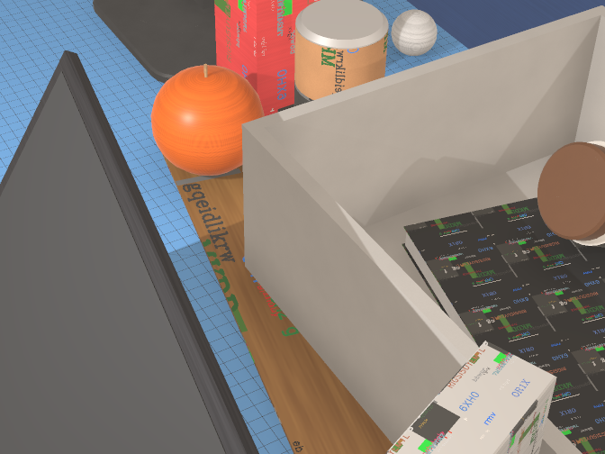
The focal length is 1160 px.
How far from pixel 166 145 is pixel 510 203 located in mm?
252

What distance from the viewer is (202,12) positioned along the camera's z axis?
1048mm

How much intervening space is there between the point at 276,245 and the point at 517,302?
160 millimetres

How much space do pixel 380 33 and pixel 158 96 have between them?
0.557 feet

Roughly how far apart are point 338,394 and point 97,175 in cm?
22.5

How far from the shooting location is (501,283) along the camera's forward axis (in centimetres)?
76.4

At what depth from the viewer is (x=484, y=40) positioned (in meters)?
1.598

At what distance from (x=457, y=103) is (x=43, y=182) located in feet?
1.019

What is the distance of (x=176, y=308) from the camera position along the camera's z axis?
49.3cm

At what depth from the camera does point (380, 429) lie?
2.280ft

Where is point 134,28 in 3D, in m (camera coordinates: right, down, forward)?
(-0.148, -0.175, 1.025)

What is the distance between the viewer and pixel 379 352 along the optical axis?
2.168 feet

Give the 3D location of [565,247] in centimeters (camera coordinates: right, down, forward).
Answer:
(18.0, 1.4, 79.3)

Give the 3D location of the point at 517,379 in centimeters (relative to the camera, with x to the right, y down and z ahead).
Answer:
(9.3, 6.6, 50.1)

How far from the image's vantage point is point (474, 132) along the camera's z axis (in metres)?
0.836

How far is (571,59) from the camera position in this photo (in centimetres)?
84.6

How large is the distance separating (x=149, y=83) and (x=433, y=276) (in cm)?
33.3

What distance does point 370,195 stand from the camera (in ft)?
2.672
